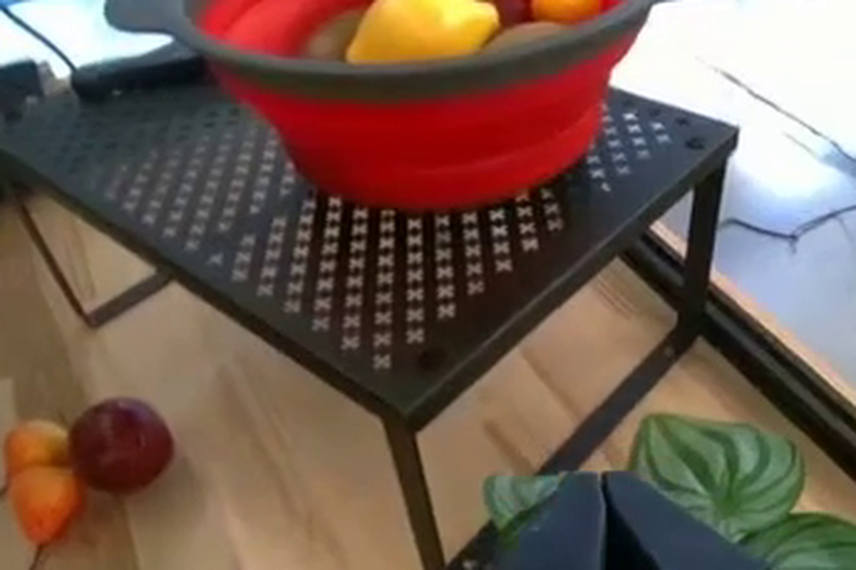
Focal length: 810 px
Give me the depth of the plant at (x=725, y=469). around 23.1 centimeters
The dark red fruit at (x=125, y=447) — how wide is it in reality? around 4.7 centimeters
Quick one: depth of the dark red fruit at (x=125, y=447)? around 38.5 centimeters
